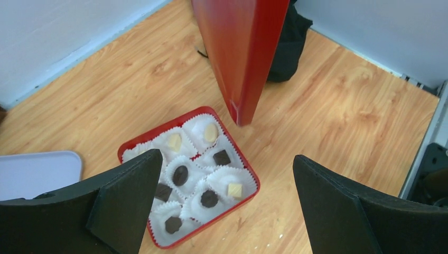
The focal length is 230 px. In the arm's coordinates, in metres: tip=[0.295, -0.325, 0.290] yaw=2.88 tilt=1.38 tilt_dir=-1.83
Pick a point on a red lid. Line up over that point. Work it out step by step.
Red lid: at (249, 45)
Where the gripper would land: (225, 214)
Error right in the image: about 0.010 m
Error up in the image: about 0.039 m
Image right, in the arm's axes = (cos(yaw), sin(yaw)) = (cos(2.88), sin(2.88)) = (-0.966, 0.259)
Image up, in the arm's axes = (-sin(yaw), cos(yaw)) = (-0.259, -0.966)
Move = error right * image right + error up * image up = 0.010 * (-0.966, 0.259) + 0.039 * (-0.259, -0.966) = (-0.020, -0.035) m
Target = tip + move = (0.295, -0.325) + (-0.020, -0.035) = (0.275, -0.360) m
Distance to move = sqrt((-0.020)^2 + (-0.035)^2) = 0.040 m
Lined up before the move (within 0.02 m)? 0.040 >= 0.02, so no
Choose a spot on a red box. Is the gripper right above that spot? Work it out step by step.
Red box: at (176, 123)
Where the gripper would land: (225, 214)
Error right in the image: about -0.096 m
Error up in the image: about 0.158 m
Image right, in the arm's axes = (cos(yaw), sin(yaw)) = (cos(2.88), sin(2.88)) = (-0.966, 0.259)
Image up, in the arm's axes = (-sin(yaw), cos(yaw)) = (-0.259, -0.966)
Move = error right * image right + error up * image up = -0.096 * (-0.966, 0.259) + 0.158 * (-0.259, -0.966) = (0.052, -0.177) m
Target = tip + move = (0.295, -0.325) + (0.052, -0.177) = (0.347, -0.502) m
Distance to move = sqrt(0.052^2 + (-0.177)^2) = 0.184 m
Lined up (within 0.02 m)? 0.184 >= 0.02, so no
